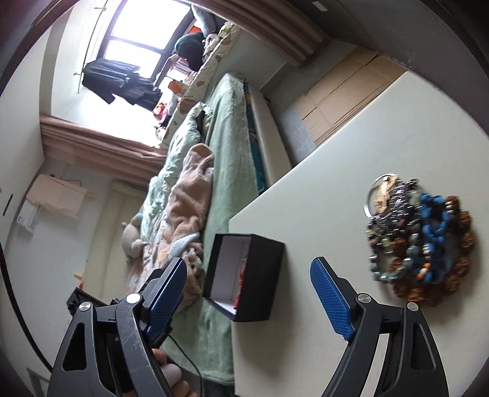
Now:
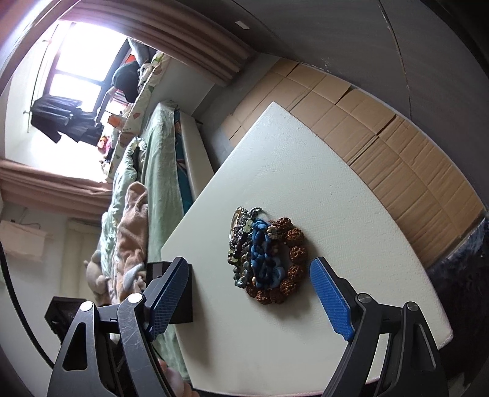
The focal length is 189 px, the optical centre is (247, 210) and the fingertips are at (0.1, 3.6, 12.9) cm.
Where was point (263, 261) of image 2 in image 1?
[439, 247]
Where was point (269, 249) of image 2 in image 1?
[445, 232]
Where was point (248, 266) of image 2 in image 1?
[417, 252]
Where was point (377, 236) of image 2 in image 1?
out of view
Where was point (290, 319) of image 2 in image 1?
[435, 326]
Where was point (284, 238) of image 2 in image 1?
[459, 220]
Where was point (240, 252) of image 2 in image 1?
[400, 233]
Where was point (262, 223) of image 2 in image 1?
[439, 196]
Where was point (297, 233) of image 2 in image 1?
[468, 217]
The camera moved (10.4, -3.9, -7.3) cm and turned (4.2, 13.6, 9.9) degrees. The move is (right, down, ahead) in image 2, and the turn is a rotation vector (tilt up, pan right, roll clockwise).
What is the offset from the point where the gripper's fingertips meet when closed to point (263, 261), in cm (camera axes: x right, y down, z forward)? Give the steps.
In image 1: (439, 247)
Lens distortion: too large to triangulate
Depth ~ 18.4 cm
Right of the camera = (x - centre x) * depth / focal length = (263 - 247) * 18.4 / 189 = 1.6 cm
Down from the camera = (y - centre y) * depth / focal length = (261 - 210) * 18.4 / 189 = 5.0 cm
Offset = (right, down, depth) - fingertips = (1.6, 5.0, 18.4) - (0.1, 3.6, 12.9) = (1.5, 1.4, 5.5) cm
If I closed now, would that point be between the fingertips? no
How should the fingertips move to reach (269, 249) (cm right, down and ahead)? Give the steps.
In image 1: (445, 232)
Lens distortion: too large to triangulate
Depth ~ 18.5 cm
Right of the camera = (x - centre x) * depth / focal length = (269 - 247) * 18.5 / 189 = 2.2 cm
Down from the camera = (y - centre y) * depth / focal length = (249 - 210) * 18.5 / 189 = 3.8 cm
Offset = (right, down, depth) - fingertips = (2.2, 3.8, 18.5) - (0.1, 3.6, 12.9) = (2.1, 0.2, 5.6) cm
If I closed now, would that point be between the fingertips? no
